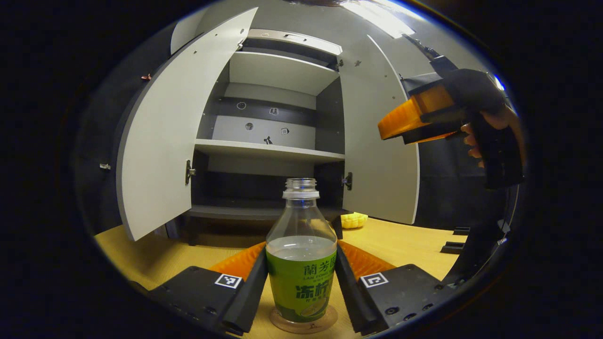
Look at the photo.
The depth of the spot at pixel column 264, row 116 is 66 cm.
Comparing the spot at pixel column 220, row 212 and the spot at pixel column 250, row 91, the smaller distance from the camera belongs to the spot at pixel column 220, row 212.
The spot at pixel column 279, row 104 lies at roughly 69 cm from the camera.
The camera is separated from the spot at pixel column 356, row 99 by 44 cm.
